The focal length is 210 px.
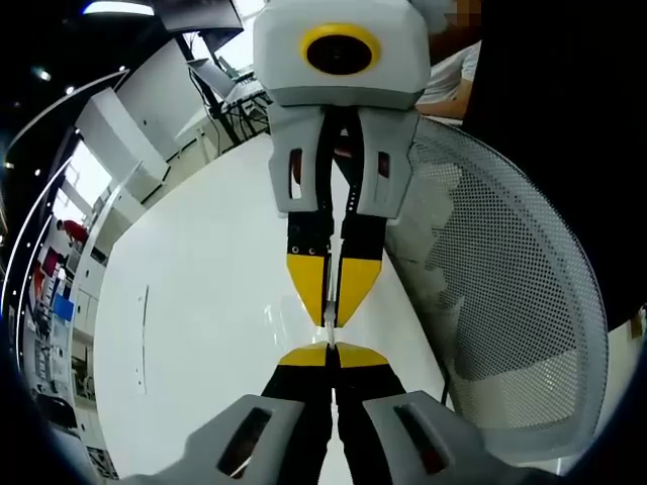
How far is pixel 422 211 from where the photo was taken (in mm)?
266

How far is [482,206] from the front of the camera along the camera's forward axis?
181 millimetres

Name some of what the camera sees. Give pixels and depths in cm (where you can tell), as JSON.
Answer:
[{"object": "white mesh chair", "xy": [516, 323]}, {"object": "white table", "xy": [202, 303], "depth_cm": 33.7}, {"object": "clear bag", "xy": [332, 325]}]

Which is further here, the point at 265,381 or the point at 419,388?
the point at 265,381

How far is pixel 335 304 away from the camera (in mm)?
129

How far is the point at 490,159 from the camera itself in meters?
0.153

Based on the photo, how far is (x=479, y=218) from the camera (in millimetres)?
188

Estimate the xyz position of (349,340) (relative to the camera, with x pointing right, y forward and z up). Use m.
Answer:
(0.025, 0.244, -0.118)

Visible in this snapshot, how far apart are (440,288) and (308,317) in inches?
7.09

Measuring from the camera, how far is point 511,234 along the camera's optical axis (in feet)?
0.507

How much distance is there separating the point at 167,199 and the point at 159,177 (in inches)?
141.67

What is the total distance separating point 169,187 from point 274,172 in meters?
3.852

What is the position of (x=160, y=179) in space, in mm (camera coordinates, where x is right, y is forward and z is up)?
(-3172, 2954, 1213)

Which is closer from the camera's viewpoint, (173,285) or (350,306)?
(350,306)

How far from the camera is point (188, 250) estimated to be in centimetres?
43.2

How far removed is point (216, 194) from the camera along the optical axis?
0.520 meters

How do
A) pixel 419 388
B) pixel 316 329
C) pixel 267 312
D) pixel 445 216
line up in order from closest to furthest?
pixel 419 388, pixel 445 216, pixel 316 329, pixel 267 312

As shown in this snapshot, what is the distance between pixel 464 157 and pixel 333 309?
203 millimetres
